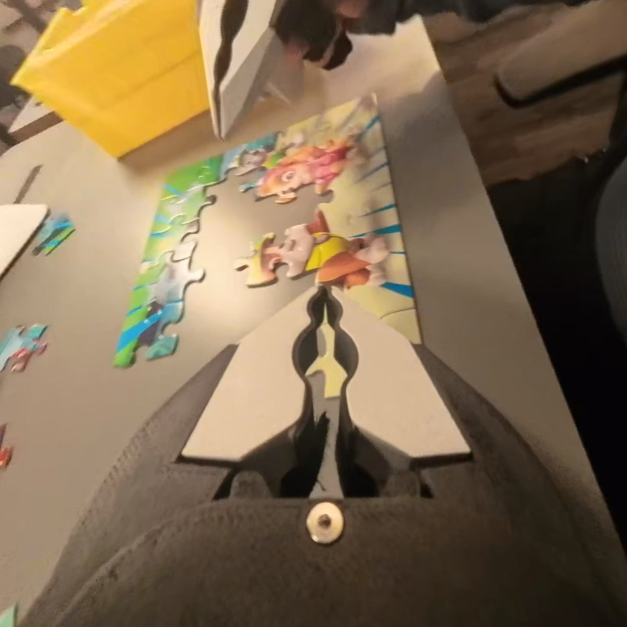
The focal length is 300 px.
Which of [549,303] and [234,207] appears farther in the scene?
[234,207]

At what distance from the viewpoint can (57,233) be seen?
37.8 cm

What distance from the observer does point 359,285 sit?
0.627 feet

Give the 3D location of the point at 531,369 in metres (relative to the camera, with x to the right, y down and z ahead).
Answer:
(0.104, 0.027, 0.136)

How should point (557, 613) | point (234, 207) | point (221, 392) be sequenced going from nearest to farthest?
1. point (557, 613)
2. point (221, 392)
3. point (234, 207)

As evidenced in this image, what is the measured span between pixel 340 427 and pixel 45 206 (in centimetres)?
49.2

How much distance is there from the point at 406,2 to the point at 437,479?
1.017ft

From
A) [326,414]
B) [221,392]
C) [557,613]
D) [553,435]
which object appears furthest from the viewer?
[326,414]

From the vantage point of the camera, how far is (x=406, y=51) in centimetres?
28.3

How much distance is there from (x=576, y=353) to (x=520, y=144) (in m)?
1.07

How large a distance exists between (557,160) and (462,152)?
0.99 m

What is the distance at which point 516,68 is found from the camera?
317 millimetres

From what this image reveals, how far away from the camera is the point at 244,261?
240 millimetres

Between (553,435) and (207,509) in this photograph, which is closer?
(207,509)

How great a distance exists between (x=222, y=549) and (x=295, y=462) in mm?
28

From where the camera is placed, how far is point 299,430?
0.07 meters

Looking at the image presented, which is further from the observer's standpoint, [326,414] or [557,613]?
[326,414]

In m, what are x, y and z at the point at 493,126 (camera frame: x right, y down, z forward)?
(0.630, -0.647, 1.018)

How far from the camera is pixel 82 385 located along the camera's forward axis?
246mm

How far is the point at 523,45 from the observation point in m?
0.32

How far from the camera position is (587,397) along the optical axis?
7.24 inches

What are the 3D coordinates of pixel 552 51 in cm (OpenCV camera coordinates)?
(24.9, -27.1, 30.3)

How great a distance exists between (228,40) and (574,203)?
0.899 feet
